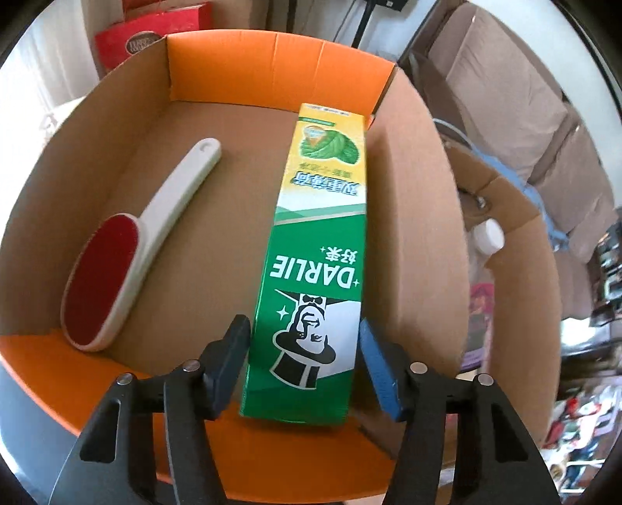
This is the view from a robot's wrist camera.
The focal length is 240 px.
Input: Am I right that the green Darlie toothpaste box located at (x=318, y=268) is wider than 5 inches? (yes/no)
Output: No.
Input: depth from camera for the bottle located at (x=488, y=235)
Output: 6.1 inches.
